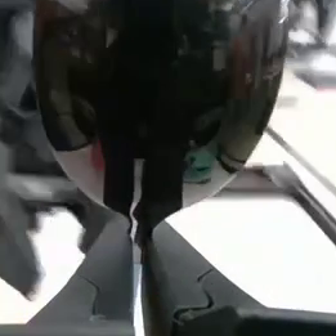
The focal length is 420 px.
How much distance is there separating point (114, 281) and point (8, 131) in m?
0.183

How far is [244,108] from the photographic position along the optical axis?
0.091m

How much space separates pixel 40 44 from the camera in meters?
0.084

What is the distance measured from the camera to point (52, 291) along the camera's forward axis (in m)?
0.438

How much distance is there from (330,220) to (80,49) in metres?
0.624

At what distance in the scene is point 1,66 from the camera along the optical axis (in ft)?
0.832

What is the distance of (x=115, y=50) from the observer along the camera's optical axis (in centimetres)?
8.1

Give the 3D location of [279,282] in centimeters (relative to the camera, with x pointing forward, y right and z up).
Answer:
(53.6, 13.0, -13.7)

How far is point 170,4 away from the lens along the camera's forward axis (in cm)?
7.9

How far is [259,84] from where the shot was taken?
0.090 m

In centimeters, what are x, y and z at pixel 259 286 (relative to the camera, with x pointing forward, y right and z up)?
(52.3, 10.4, -14.0)

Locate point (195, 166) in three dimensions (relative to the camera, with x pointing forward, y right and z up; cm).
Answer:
(9.3, 0.5, 0.0)

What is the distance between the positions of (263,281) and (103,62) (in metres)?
0.492

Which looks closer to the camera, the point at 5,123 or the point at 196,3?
the point at 196,3

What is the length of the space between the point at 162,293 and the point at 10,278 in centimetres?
11.2

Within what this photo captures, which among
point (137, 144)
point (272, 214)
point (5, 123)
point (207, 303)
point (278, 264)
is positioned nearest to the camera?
point (207, 303)

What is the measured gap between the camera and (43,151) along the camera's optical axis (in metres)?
0.237

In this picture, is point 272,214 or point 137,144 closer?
point 137,144

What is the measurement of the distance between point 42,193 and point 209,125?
0.161m

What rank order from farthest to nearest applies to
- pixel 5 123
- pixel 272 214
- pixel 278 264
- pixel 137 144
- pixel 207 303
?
pixel 272 214 → pixel 278 264 → pixel 5 123 → pixel 137 144 → pixel 207 303

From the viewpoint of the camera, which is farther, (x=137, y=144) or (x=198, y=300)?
(x=137, y=144)

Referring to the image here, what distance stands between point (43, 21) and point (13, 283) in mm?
114

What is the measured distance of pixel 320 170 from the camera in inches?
104.94
